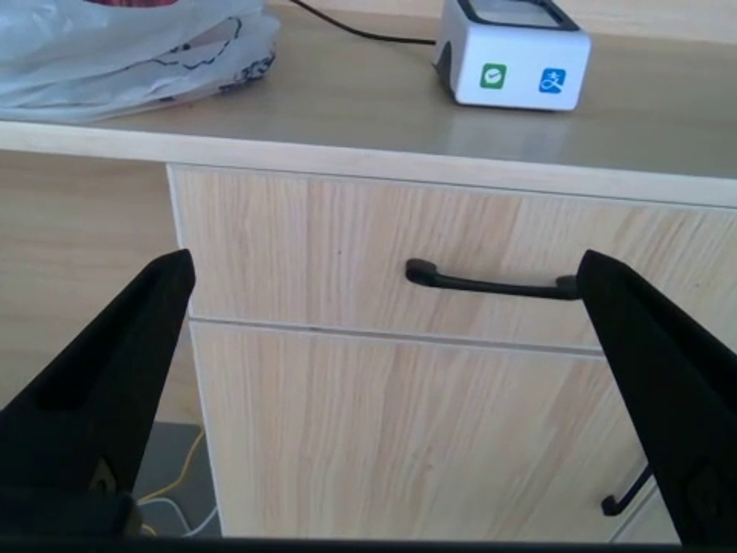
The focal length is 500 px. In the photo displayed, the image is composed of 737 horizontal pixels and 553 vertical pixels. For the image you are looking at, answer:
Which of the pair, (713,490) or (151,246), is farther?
(151,246)

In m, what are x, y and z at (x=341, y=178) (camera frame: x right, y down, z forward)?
(-0.017, -0.061, 0.319)

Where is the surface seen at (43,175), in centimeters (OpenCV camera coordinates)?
(-52.1, -16.1, 79.1)

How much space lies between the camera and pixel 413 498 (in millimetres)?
525

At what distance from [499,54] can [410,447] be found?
0.346 m

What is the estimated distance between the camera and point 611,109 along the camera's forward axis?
0.404 m

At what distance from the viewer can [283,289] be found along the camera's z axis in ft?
1.233

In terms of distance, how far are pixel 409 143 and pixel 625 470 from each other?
395 mm

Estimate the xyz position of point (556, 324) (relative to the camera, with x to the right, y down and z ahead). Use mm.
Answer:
(144, 38, 390)

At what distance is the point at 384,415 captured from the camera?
0.457m

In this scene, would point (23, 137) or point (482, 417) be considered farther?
point (482, 417)

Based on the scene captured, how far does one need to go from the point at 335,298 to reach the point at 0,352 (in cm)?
105.3

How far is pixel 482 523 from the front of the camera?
0.550 metres

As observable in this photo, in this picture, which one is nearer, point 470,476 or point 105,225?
point 470,476

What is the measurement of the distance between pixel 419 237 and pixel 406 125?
0.251 feet

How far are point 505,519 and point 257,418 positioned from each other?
0.977 ft

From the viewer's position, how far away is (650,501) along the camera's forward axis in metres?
0.519

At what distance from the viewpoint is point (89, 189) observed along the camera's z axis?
803mm

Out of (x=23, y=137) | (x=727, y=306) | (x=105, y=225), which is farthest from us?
(x=105, y=225)

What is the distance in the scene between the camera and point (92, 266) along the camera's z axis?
0.902 m

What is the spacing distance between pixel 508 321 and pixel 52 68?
0.336 meters

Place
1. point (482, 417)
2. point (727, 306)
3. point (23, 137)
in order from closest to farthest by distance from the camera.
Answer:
point (23, 137) → point (727, 306) → point (482, 417)

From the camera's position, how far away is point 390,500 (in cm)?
52.8
